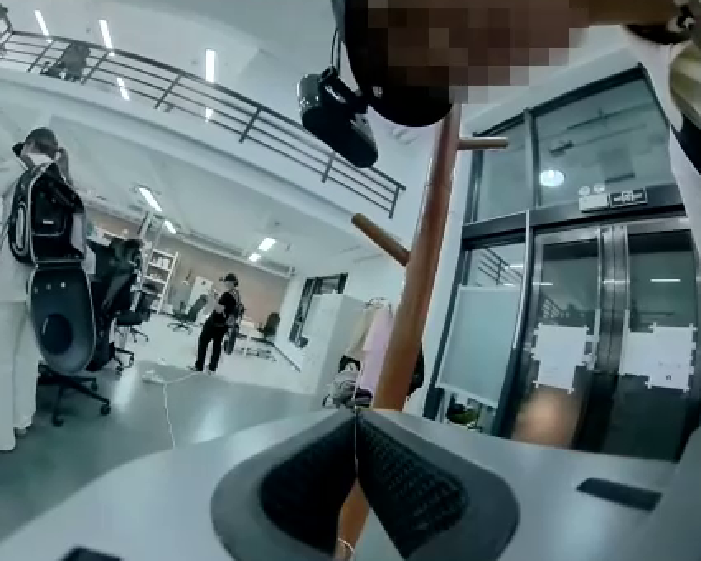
Prompt: Let me know the depth of point (305, 200). Answer in a sentence.
Response: Point (305, 200) appears at a camera distance of 11.1 ft.

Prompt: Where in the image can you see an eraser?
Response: I don't see any eraser in this image.

Prompt: how far away is point (508, 109) from the camera in this shot
Answer in a sentence.
Response: The camera is separated from point (508, 109) by 9.7 ft.

